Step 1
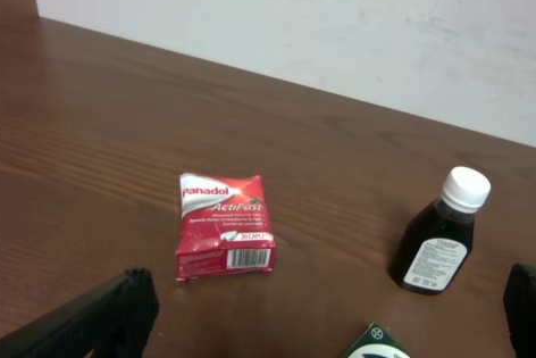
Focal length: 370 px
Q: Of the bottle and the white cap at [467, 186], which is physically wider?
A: The bottle.
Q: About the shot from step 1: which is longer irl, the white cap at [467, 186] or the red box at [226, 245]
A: The red box.
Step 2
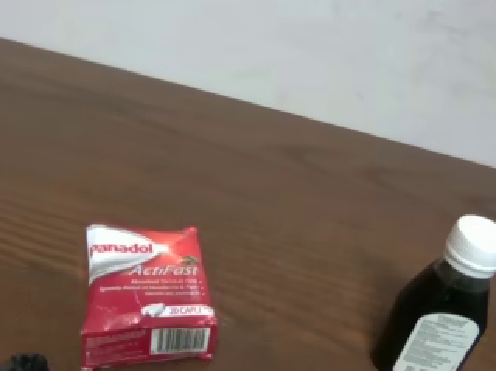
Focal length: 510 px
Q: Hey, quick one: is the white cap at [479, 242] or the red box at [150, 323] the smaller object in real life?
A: The white cap.
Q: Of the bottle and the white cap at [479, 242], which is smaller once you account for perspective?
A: The white cap.
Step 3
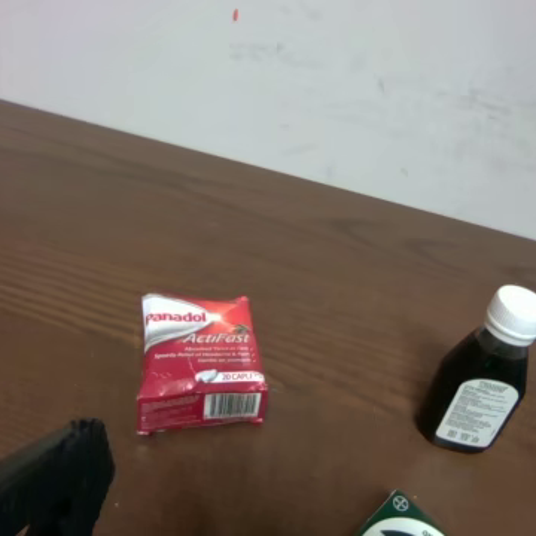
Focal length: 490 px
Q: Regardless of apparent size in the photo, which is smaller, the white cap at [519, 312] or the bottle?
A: The white cap.
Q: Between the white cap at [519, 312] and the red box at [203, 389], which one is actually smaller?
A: The white cap.
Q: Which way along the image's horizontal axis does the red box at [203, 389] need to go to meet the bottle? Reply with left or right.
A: Right.
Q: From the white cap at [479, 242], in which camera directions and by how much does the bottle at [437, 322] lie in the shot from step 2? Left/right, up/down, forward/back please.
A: Left 0.015m; down 0.045m; forward 0.022m.
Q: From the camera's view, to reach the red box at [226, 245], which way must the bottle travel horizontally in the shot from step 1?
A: Left.
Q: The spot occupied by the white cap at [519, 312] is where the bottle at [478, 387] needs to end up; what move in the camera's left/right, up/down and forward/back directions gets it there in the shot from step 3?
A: Right 0.015m; up 0.045m; back 0.022m.
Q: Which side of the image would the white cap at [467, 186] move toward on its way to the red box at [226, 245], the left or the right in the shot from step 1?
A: Left.
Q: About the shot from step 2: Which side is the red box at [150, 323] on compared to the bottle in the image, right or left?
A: Left.
